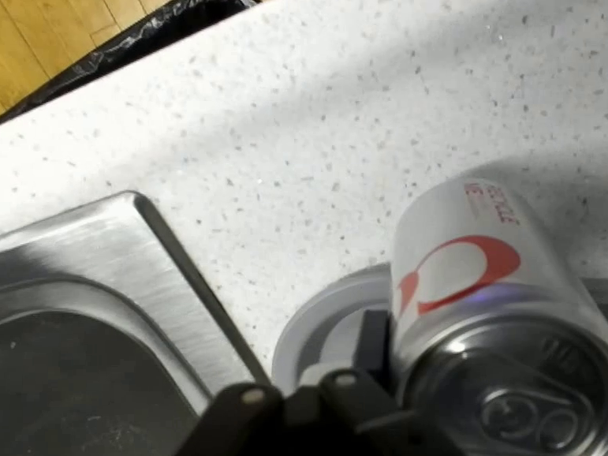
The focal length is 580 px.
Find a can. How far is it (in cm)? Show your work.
Pixel: (507, 361)
Edges: (392, 334), (601, 314)
Size in the image = sqrt((601 - 392)^2 + (334 - 314)^2) = 210 px
Actual size ≈ 4.8 cm
Depth = focal length * actual size / size in the image = 580 * 4.8 / 210 = 13.3 cm
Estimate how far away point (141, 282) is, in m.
0.264
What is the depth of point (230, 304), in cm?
26.9
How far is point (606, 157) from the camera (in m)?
0.226
